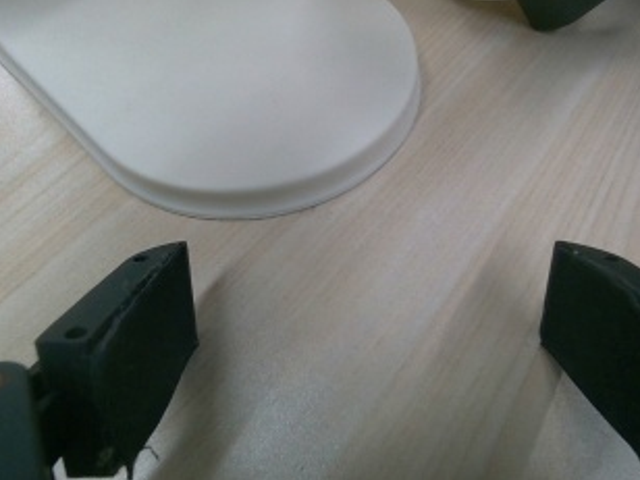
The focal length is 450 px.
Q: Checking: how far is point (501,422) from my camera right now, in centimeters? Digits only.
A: 9.6
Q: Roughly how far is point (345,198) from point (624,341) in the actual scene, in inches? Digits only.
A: 2.8
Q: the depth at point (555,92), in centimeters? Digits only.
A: 14.1
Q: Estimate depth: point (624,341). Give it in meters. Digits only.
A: 0.070
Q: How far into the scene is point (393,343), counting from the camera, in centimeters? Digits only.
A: 10.4
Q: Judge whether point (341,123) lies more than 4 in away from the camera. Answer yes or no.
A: yes
